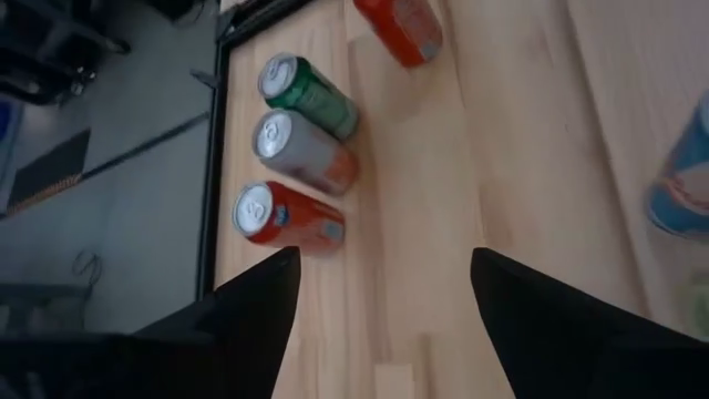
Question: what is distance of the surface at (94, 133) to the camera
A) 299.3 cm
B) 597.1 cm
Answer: A) 299.3 cm

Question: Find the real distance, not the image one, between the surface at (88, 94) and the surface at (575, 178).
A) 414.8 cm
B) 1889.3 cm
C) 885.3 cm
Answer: A) 414.8 cm

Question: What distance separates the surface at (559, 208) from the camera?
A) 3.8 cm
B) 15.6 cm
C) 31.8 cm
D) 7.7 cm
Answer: C) 31.8 cm

